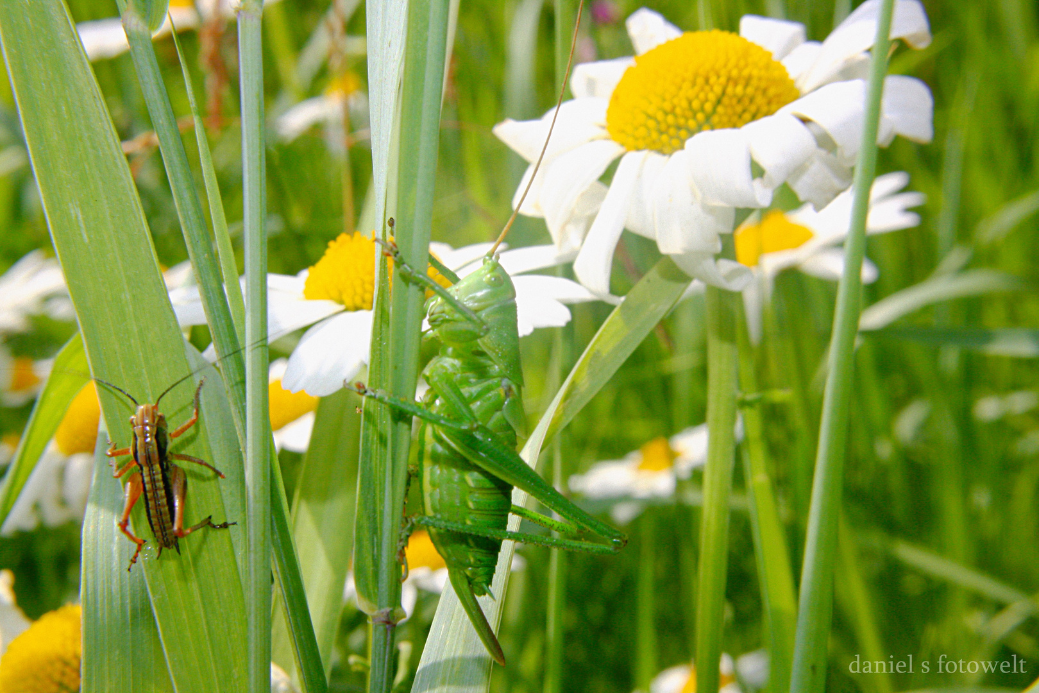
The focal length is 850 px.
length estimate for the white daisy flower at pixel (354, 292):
45 millimetres.
